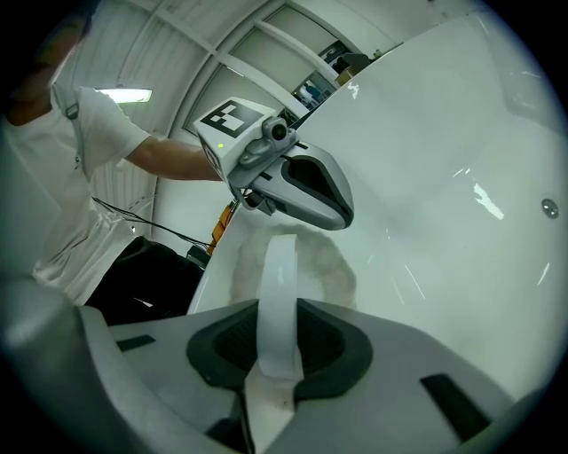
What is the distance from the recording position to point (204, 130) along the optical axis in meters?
0.121

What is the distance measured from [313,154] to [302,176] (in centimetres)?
3.0

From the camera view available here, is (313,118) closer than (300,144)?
No

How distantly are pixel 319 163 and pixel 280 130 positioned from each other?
5.7cm

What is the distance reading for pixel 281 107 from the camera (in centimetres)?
192.5

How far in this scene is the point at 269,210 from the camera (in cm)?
21.8

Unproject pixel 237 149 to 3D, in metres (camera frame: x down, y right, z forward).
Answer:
(-0.086, -0.047, 0.122)

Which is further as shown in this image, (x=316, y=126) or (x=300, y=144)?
(x=316, y=126)

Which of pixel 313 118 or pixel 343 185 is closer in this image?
pixel 343 185

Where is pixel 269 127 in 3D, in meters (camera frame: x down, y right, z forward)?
(-0.109, -0.014, 0.118)

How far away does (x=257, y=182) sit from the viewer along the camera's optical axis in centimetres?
13.8

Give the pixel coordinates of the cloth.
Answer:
[335,266]

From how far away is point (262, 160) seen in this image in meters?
0.135

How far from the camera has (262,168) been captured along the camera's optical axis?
0.137m

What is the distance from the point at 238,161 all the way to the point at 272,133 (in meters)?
0.049

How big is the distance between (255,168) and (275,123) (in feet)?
0.176

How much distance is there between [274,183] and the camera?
0.135 meters

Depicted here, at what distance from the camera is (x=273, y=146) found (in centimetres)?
13.3
